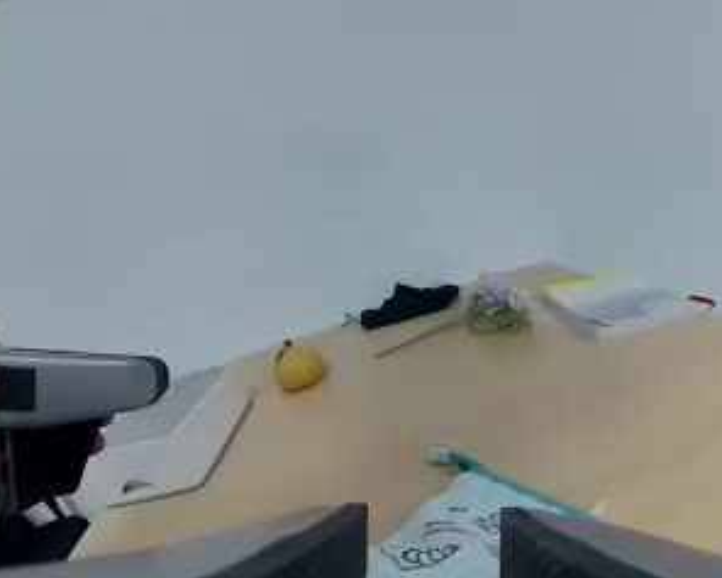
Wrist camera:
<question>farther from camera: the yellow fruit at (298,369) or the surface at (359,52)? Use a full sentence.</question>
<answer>Between the yellow fruit at (298,369) and the surface at (359,52), the object deeper in the scene is the surface at (359,52).</answer>
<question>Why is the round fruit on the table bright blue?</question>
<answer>It isn't blue; it's yellow.</answer>
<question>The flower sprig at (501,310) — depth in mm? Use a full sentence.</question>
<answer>The photo places the flower sprig at (501,310) at a depth of 612 millimetres.</answer>
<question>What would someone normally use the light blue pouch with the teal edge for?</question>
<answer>It is normally used for holding and carrying small items.</answer>
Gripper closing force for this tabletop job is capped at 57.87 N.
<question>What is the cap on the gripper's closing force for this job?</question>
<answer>The closing force is capped at 57.87 N.</answer>
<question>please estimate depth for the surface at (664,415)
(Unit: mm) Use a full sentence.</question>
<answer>From the viewpoint of this photo, the surface at (664,415) is 277 millimetres away.</answer>
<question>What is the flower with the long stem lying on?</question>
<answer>It is lying on the light wooden tabletop.</answer>
